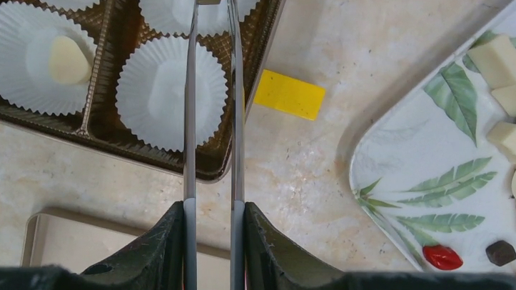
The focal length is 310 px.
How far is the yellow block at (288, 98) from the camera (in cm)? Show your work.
Actual span ~ 2.3 cm
Endpoints: (284, 111), (295, 79)
Span in pixels = sqrt((295 - 284)**2 + (111 - 79)**2) = 34 px
Distance from the camera = focal length * actual span / span in pixels = 310 * 2.3 / 34 = 21.0 cm
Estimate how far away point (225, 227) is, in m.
0.269
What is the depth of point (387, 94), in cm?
24.5
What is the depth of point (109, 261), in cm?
8.0
